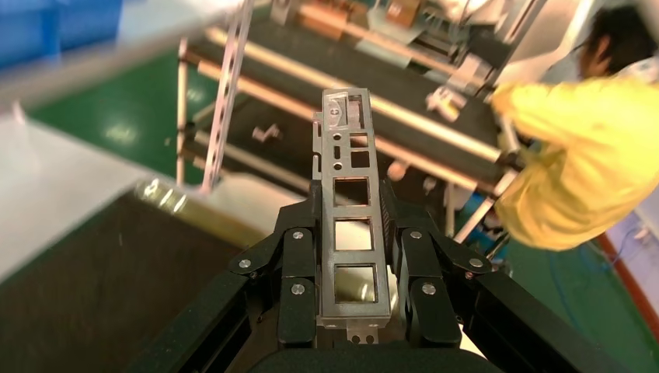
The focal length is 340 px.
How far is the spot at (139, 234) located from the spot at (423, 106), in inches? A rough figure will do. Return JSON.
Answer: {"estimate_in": 40}
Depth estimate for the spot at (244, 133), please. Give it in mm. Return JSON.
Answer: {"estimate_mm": 1400}
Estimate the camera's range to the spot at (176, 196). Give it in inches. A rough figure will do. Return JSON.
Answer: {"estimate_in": 21}
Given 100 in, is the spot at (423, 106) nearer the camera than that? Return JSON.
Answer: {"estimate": true}
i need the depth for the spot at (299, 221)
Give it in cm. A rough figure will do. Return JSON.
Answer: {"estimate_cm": 13}
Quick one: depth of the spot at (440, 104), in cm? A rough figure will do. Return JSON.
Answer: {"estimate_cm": 122}
